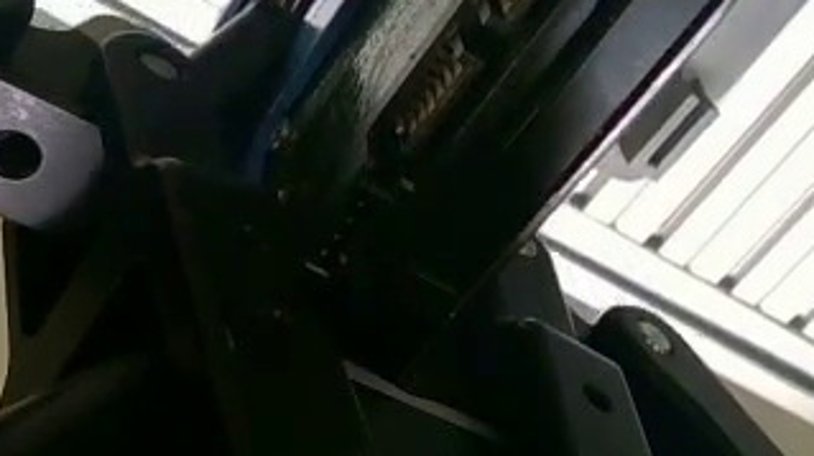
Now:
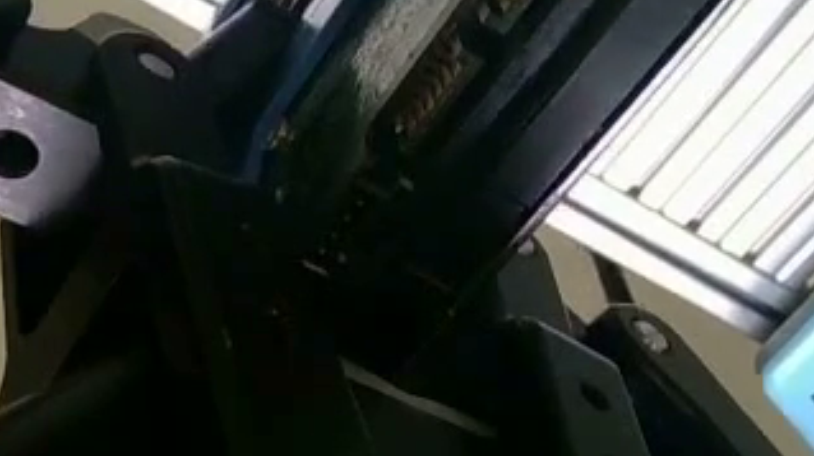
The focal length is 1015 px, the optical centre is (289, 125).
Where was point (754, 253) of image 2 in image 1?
out of view
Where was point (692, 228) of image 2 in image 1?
[796, 326]
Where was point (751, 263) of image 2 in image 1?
out of view
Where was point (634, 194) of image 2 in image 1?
[726, 288]
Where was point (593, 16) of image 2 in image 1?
moved
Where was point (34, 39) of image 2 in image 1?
on the gripper
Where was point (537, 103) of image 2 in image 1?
moved
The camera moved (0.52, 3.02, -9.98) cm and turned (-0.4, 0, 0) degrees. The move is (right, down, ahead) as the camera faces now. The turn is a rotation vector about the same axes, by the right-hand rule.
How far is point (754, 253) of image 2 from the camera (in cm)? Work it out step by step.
Same point in image 1: out of view, so can't triangulate
Estimated depth: about 54.3 cm
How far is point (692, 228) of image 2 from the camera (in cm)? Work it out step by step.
Same point in image 1: (796, 326)
Lens distortion: small
Without the rotation = (796, 326) rotated by (0.4, 0, 0) degrees = (795, 319)
Parallax in x = 795 - 692 = 103 px
Pixels from centre = 795 - 289 = 506 px
Depth = (focal length * move right - pixels from centre * move ahead) / parallax = (1015 * 0.52 - 506 * (-9.98)) / 103 = (527.8 - (-5049.88)) / 103 = 5577.68 / 103 = 54.2 cm
